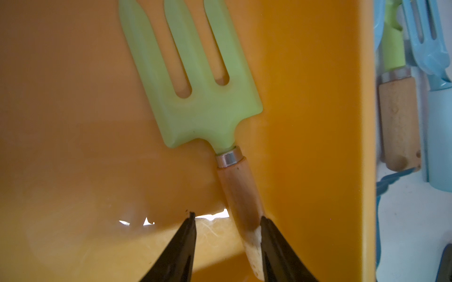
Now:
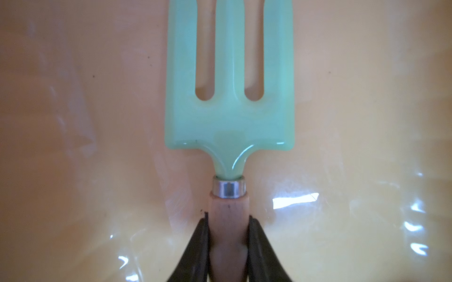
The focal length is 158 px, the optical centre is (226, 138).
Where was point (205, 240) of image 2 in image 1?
on the gripper
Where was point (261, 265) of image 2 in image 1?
on the gripper
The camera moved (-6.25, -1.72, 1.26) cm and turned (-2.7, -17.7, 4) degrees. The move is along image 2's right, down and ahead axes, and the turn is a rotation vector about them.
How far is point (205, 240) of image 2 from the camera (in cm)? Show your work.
In image 1: it moves with the camera, so can't triangulate
Estimated depth ≈ 7.5 cm
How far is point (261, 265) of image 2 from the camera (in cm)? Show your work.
In image 1: it moves with the camera, so can't triangulate
Estimated depth ≈ 6.0 cm
